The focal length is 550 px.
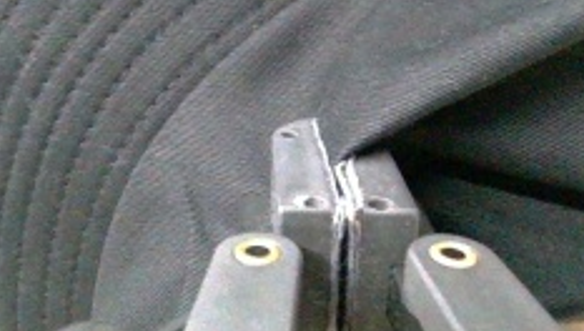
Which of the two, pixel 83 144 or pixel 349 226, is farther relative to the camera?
pixel 83 144

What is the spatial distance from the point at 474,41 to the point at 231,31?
58 mm

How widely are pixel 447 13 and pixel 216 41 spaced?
0.054 meters

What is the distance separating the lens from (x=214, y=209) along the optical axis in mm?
112

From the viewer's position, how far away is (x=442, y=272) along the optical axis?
0.227ft

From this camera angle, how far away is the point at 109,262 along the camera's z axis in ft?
0.438

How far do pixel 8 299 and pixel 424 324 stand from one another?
125 millimetres

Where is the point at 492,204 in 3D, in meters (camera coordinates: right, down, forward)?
(0.044, 0.008, 0.122)

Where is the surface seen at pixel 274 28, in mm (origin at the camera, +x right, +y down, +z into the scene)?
(-4, -33, 128)

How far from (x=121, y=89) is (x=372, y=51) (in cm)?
5.9

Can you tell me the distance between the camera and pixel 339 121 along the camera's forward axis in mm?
105

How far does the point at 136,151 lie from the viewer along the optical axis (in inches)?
5.17

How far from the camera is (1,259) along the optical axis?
0.145 metres

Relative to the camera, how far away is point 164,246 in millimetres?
119

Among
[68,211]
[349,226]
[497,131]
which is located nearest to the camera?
[349,226]

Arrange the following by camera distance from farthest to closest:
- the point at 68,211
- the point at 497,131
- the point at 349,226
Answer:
the point at 68,211, the point at 497,131, the point at 349,226

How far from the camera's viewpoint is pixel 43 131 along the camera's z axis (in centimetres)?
13.0

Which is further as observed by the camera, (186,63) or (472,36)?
(186,63)

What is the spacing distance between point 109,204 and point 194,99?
35mm

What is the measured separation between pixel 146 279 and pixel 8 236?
5.0cm

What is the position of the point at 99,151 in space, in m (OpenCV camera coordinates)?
(-0.047, -0.003, 0.132)

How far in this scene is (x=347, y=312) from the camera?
0.086m
